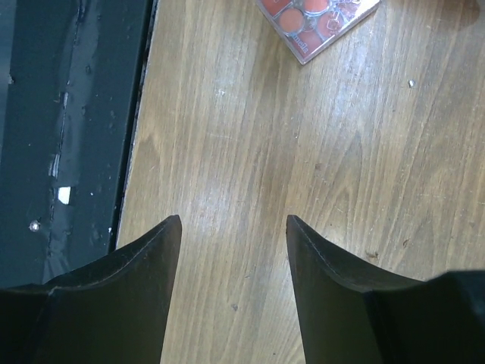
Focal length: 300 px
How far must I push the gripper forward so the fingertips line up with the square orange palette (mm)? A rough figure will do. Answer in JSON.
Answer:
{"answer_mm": 157}
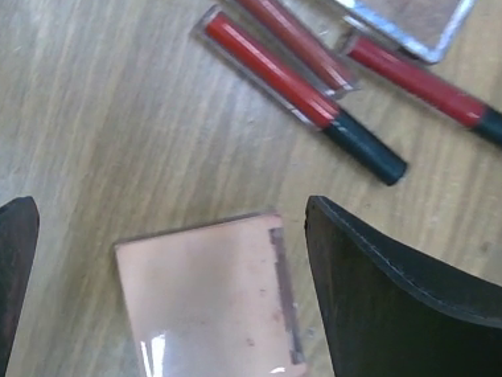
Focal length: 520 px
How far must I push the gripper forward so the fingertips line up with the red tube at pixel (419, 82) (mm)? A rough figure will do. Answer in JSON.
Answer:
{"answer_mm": 75}
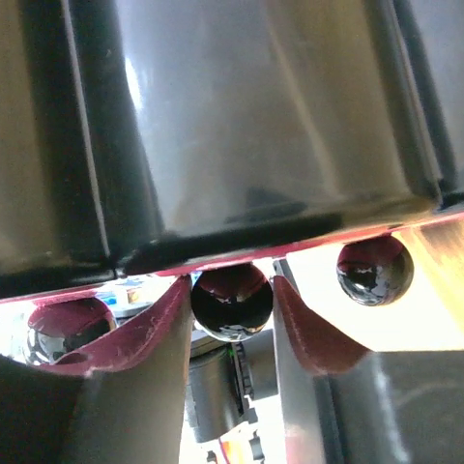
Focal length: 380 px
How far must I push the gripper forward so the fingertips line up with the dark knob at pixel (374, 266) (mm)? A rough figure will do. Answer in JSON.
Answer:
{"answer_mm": 21}
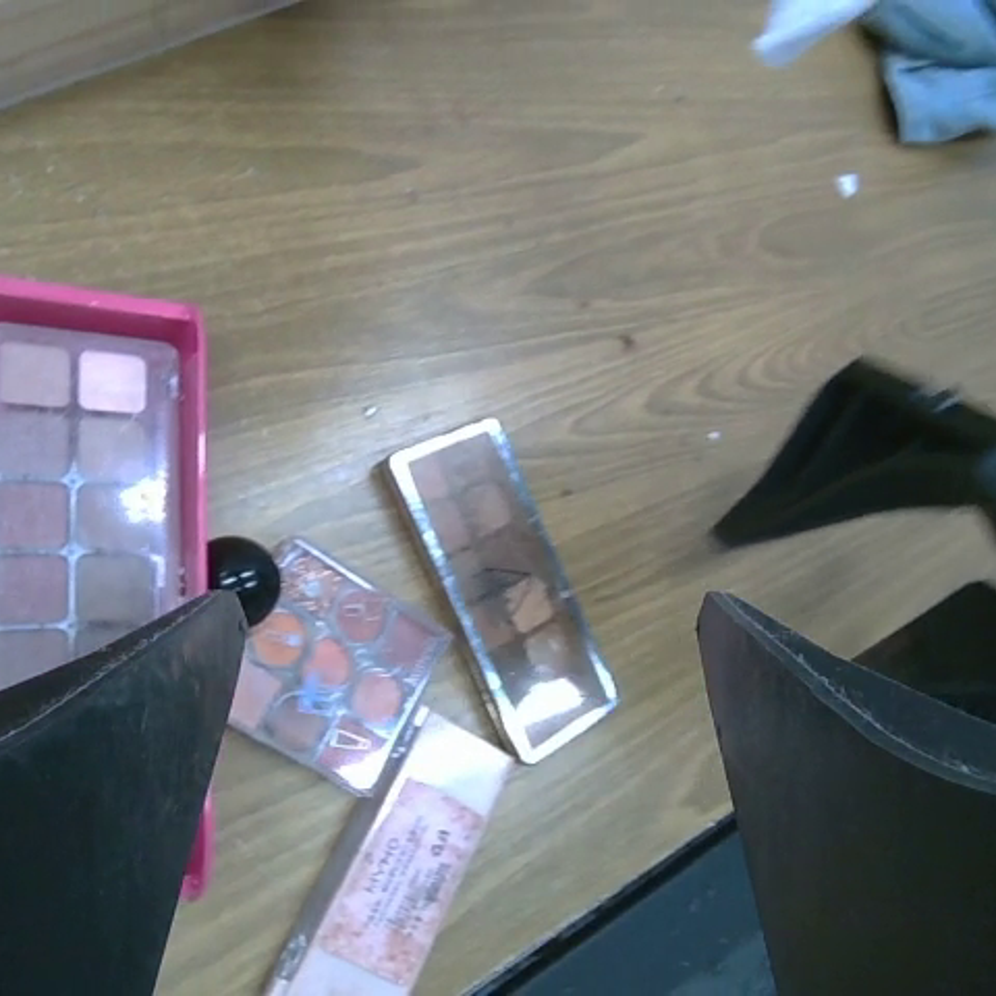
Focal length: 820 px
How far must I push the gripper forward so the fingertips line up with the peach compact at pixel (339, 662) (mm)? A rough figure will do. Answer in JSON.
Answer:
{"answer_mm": 59}
